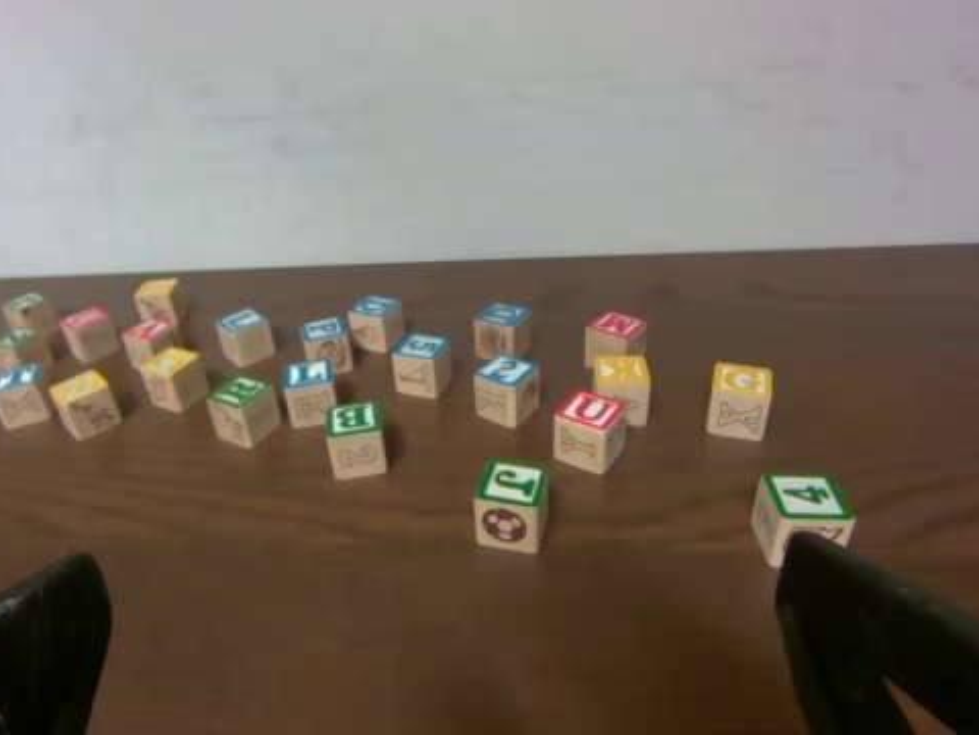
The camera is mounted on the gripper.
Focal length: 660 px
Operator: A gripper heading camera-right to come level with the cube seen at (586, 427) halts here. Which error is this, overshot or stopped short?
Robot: Stopped short
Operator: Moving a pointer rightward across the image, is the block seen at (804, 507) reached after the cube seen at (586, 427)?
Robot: Yes
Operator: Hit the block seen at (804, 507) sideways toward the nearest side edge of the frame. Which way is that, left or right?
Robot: Right
